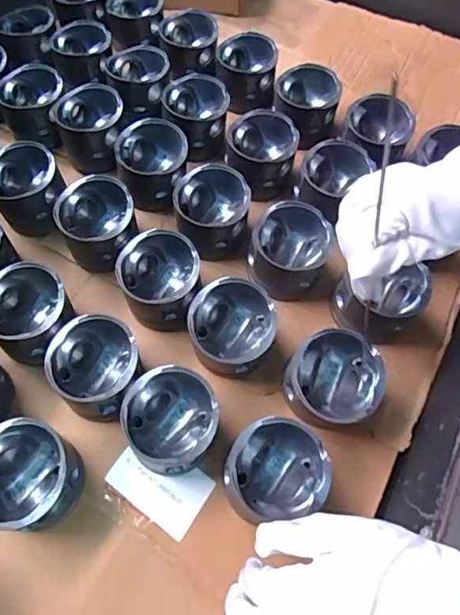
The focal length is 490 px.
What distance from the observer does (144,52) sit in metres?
0.643

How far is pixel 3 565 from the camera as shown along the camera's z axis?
44.7 centimetres

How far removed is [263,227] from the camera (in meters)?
0.525

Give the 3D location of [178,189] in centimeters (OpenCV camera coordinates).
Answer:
(-5.9, -13.4, 54.4)

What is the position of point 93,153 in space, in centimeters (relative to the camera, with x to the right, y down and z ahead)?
(-17.0, -19.1, 58.7)

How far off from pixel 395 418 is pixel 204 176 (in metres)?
0.330

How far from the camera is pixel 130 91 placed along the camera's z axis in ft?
2.008

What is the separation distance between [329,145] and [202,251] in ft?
0.643

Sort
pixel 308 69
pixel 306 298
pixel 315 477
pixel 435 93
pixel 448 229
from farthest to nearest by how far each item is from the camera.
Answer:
1. pixel 435 93
2. pixel 308 69
3. pixel 306 298
4. pixel 315 477
5. pixel 448 229

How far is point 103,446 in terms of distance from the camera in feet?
1.661

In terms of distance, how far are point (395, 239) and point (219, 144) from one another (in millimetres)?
354

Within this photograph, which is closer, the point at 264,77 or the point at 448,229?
the point at 448,229

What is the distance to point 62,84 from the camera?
23.18 inches

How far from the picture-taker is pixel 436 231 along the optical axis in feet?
1.146

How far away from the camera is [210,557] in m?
0.469

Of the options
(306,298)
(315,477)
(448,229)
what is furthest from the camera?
(306,298)

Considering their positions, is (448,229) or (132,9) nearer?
(448,229)

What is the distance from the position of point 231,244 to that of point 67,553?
0.343 metres

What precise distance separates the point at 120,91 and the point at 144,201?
15.2 cm

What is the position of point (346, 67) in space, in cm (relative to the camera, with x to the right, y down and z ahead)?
(17.4, -36.2, 72.7)

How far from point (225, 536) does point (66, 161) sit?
0.479 metres

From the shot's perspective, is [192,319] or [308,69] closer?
[192,319]

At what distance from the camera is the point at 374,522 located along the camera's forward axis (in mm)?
326
